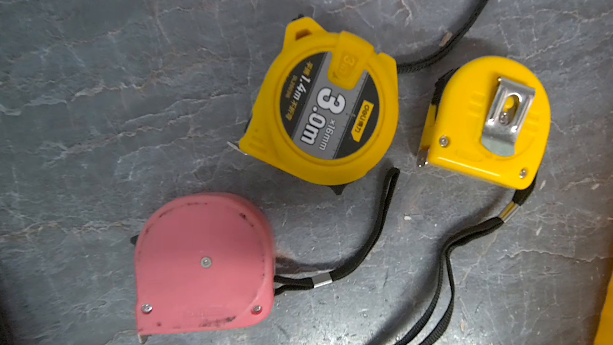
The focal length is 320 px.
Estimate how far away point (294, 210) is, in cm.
16.4
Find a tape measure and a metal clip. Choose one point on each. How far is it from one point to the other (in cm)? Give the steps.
Tape measure: at (322, 127), depth ≈ 13.1 cm
Metal clip: at (503, 123), depth ≈ 14.8 cm
Offset across the image ≈ 8.3 cm
Depth offset = 14.8 - 13.1 = 1.7 cm
Straight-line distance = sqrt(offset across the image^2 + depth offset^2) = sqrt(8.3^2 + 1.7^2) = 8.5 cm
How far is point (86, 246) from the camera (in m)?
0.152
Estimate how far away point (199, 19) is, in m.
0.151
